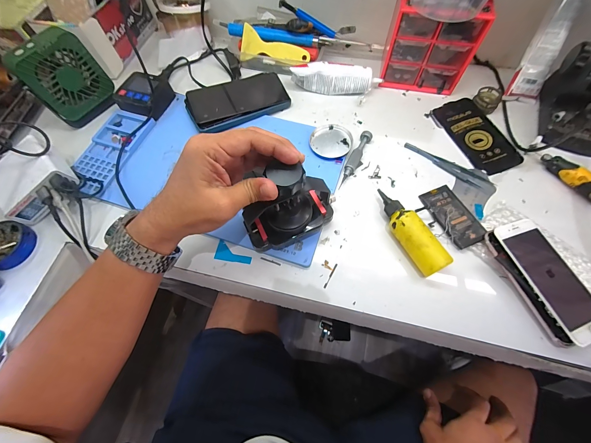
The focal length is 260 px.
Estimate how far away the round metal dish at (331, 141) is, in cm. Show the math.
Endpoints: (309, 141), (353, 141)
Actual span ≈ 6.7 cm
Span in the image = 353 − 309 = 44 px
Distance = focal length × actual span ÷ span in the image = 260 × 6.7 ÷ 44 = 39.6 cm
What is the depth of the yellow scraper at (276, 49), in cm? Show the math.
Endpoints: (240, 45), (310, 56)
Actual span ≈ 12.6 cm
Span in the image = √((310 − 240)² + (56 − 45)²) = 71 px
Distance = focal length × actual span ÷ span in the image = 260 × 12.6 ÷ 71 = 46.1 cm
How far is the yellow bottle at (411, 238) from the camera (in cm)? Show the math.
Endpoints: (377, 189), (440, 270)
Actual span ≈ 12.7 cm
Span in the image = √((440 − 377)² + (270 − 189)²) = 103 px
Distance = focal length × actual span ÷ span in the image = 260 × 12.7 ÷ 103 = 32.1 cm
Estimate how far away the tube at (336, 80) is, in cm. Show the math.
Endpoints: (290, 70), (382, 81)
Actual span ≈ 15.6 cm
Span in the image = √((382 − 290)² + (81 − 70)²) = 93 px
Distance = focal length × actual span ÷ span in the image = 260 × 15.6 ÷ 93 = 43.6 cm
